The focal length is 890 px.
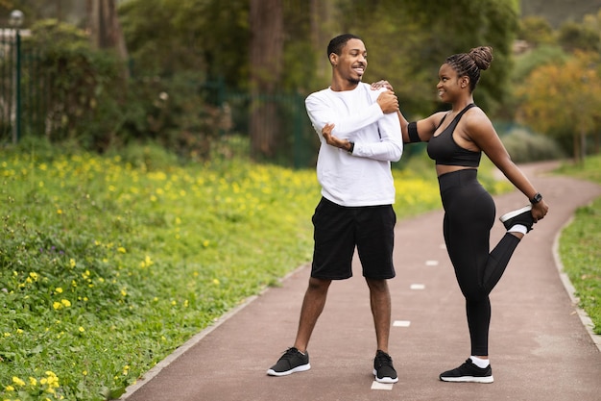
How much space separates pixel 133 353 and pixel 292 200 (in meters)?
9.13

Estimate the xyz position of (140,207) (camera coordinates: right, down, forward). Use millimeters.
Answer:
(-1965, 83, 10922)

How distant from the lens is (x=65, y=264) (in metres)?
7.06

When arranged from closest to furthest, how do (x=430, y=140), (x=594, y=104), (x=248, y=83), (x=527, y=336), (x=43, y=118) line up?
(x=430, y=140), (x=527, y=336), (x=43, y=118), (x=248, y=83), (x=594, y=104)

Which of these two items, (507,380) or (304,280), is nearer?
(507,380)

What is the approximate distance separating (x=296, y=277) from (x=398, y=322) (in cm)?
235

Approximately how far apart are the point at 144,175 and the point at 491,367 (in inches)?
401

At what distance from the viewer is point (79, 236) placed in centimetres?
795

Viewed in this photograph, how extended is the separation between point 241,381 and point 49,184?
689 cm

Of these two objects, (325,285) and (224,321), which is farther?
(224,321)

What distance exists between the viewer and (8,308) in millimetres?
6082

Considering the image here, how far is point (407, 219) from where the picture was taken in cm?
1507

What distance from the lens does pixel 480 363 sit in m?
5.18

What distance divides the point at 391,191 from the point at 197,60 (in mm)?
16882

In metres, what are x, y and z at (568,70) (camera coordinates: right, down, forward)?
(12.23, -5.91, 40.50)

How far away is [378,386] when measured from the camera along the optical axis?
5.13 m

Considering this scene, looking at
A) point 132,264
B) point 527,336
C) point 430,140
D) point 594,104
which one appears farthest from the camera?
point 594,104

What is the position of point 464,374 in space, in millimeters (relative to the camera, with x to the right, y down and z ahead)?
(961, 1020, 5215)

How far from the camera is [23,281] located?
6672mm

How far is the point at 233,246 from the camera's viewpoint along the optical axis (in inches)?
404

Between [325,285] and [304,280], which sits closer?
[325,285]

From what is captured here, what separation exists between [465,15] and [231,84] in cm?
893

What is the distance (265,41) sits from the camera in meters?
22.4
